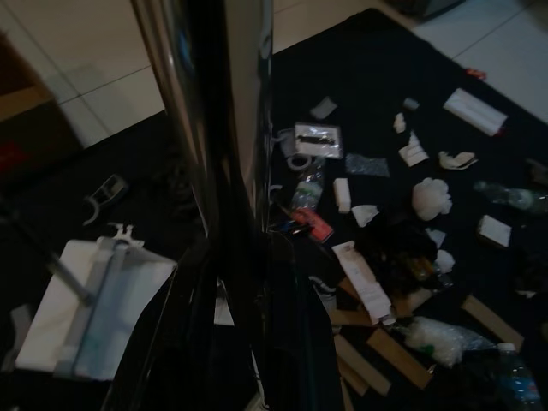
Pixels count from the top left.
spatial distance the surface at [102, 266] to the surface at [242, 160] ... 636 mm
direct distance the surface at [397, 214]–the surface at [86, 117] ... 789 mm
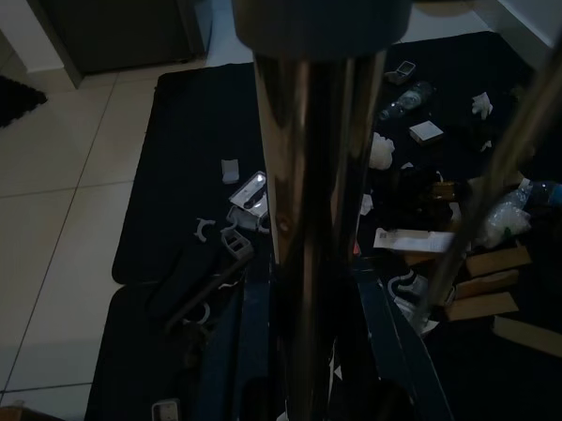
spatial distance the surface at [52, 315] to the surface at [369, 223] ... 711 mm
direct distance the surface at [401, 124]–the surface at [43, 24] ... 1172 mm
